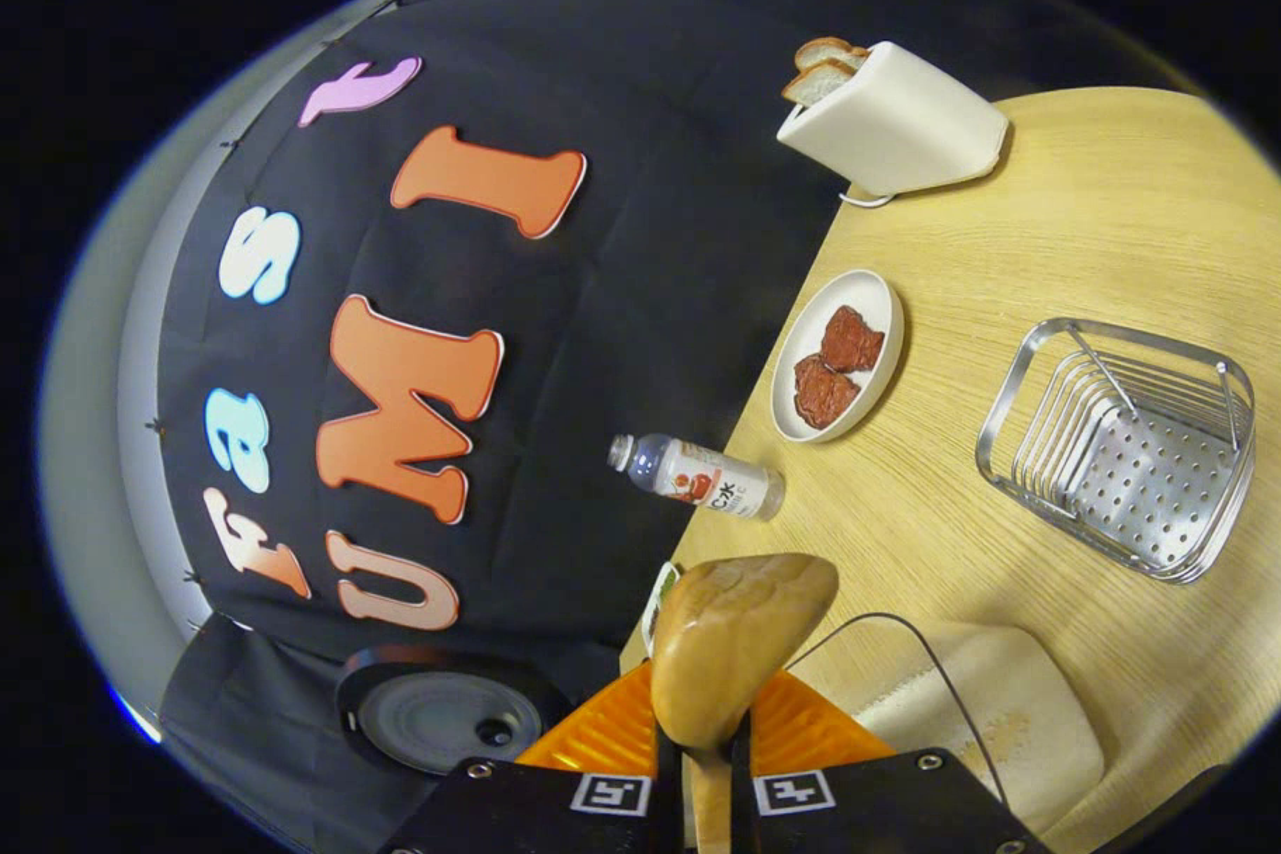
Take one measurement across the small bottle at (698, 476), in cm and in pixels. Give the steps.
True size: about 18.9 cm
Edge pixels: (610, 448), (780, 503)
Size in the image = sqrt((780 - 610)^2 + (503 - 448)^2) = 179 px
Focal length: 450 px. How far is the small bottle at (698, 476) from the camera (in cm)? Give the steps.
Distance = focal length * true size / size in the image = 450 * 18.9 / 179 = 47.5 cm
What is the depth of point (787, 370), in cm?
52.2
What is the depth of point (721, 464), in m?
0.457
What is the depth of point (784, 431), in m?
0.470
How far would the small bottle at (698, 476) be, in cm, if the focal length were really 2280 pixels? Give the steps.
Distance = focal length * true size / size in the image = 2280 * 18.9 / 179 = 240.7 cm
